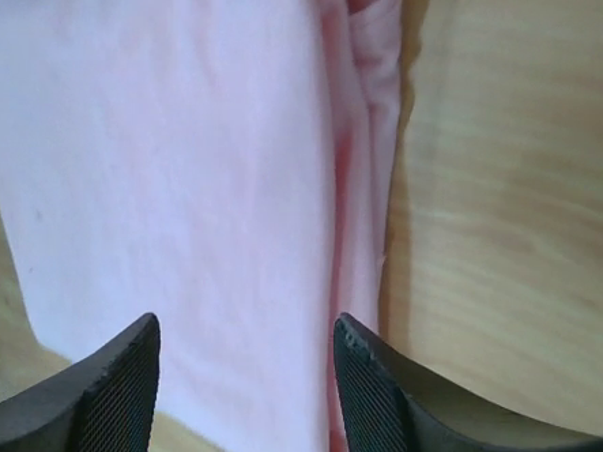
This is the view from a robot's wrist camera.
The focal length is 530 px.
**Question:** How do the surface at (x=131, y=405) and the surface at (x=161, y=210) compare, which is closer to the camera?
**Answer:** The surface at (x=131, y=405), I think.

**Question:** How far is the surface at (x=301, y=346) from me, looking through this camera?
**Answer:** The depth is 20.0cm.

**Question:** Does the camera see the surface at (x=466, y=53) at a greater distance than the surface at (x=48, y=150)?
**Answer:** Nope.

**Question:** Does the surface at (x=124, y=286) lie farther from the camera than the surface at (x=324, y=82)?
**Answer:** Yep.

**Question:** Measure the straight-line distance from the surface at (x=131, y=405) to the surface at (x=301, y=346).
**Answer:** Close to 10.1cm.

